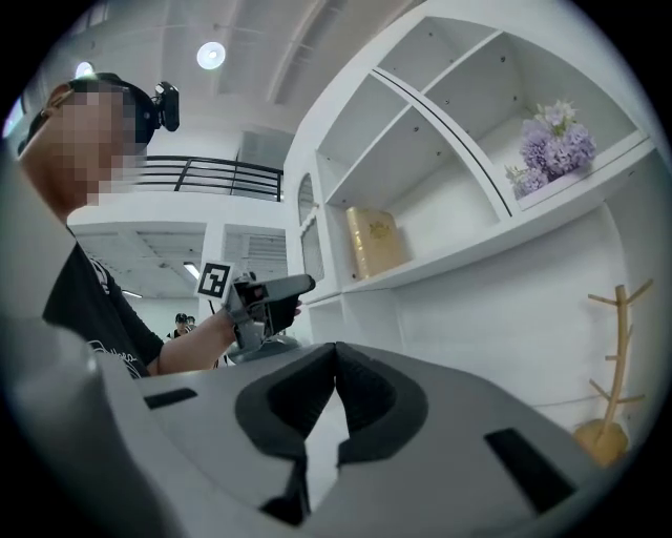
So how much further back is point x=259, y=182 than point x=415, y=354, then? Report lengths in meters. -> 1.82 metres
So how much further back is point x=256, y=136 than point x=394, y=324, then? Report lengths in meters. -> 1.96 metres
So how much further back is point x=286, y=147 than point x=411, y=325, then? Report lengths in meters. -> 2.39 metres
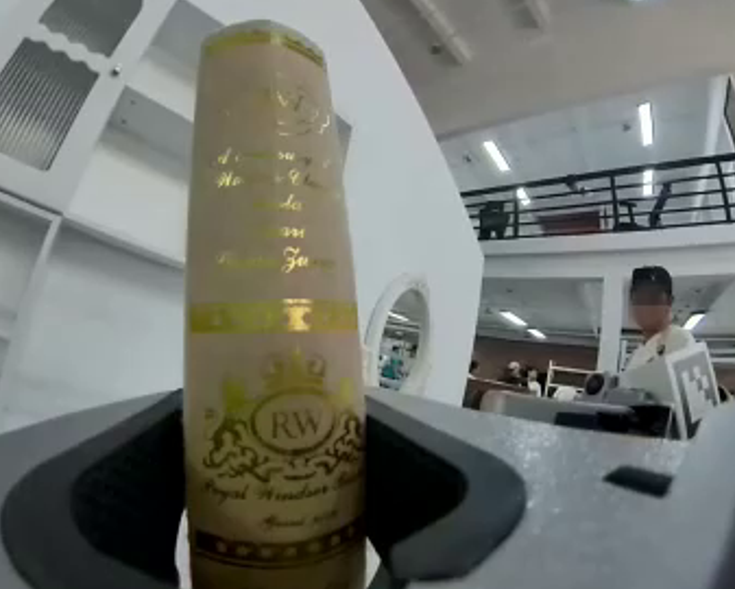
So how much further back is point x=528, y=73 than point x=155, y=129, then? Report lengths in meters. -> 4.00 metres
So how much further back is point x=77, y=247 than point x=199, y=524, then? Report lengths in meters. -> 0.52 metres
